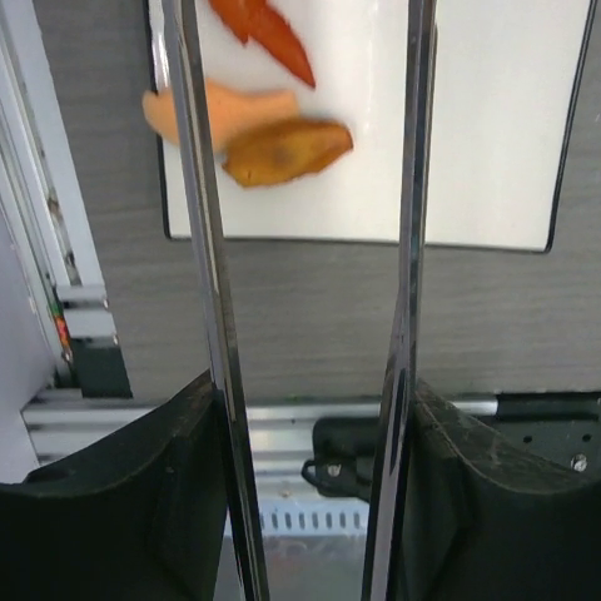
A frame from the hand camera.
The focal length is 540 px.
If the image were mistakenly rotated a full 360 degrees, which side of centre would the white plate seen at x=510, y=40 land on, left or right?
=> right
Drag the white plate seen at x=510, y=40 horizontally toward the nearest side edge of the frame. Which of its sides is at the front, left or right?
=> right
